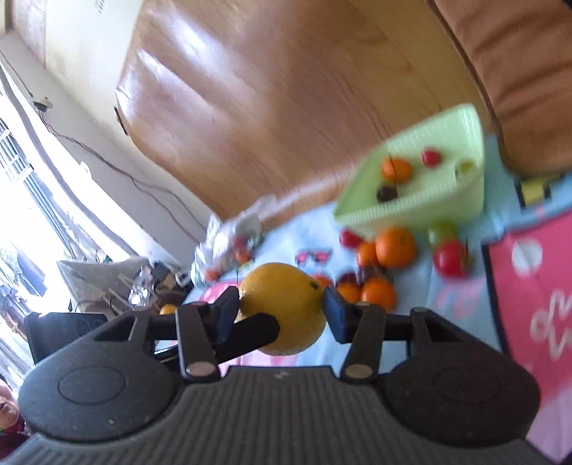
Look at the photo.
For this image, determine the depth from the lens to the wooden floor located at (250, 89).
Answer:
Approx. 39.8 cm.
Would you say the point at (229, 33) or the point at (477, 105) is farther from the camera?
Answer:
The point at (229, 33).
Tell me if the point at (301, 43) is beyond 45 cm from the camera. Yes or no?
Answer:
No.
